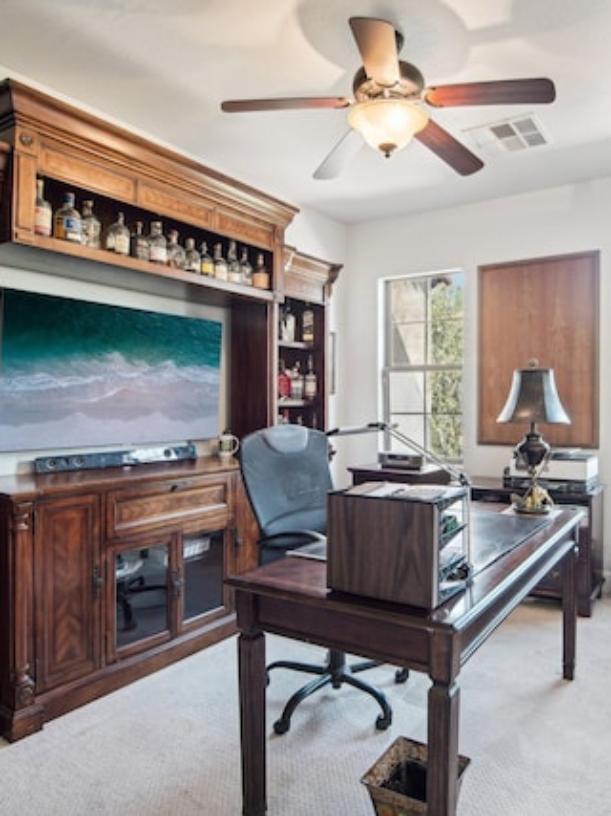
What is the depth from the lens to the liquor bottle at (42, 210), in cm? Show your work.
Opposite edges: (43, 179), (41, 235)
True size across the view ≈ 22.7 cm
Apparent size = √((43 - 41)² + (235 - 179)²) = 56 px
Focal length ≈ 590 px
Distance = focal length × true size / apparent size = 590 × 22.7 / 56 = 239.2 cm
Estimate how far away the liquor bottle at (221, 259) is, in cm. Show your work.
Opposite edges: (220, 243), (221, 280)
True size across the view ≈ 20.3 cm
Apparent size = √((221 - 220)² + (280 - 243)²) = 37 px
Distance = focal length × true size / apparent size = 590 × 20.3 / 37 = 323.7 cm
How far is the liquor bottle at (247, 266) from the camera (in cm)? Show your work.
Opposite edges: (246, 247), (245, 285)
True size across the view ≈ 22.3 cm
Apparent size = √((246 - 245)² + (285 - 247)²) = 38 px
Distance = focal length × true size / apparent size = 590 × 22.3 / 38 = 346.2 cm
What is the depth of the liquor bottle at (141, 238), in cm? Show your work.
Opposite edges: (139, 221), (141, 260)
True size across the view ≈ 18.9 cm
Apparent size = √((141 - 139)² + (260 - 221)²) = 39 px
Distance = focal length × true size / apparent size = 590 × 18.9 / 39 = 285.9 cm
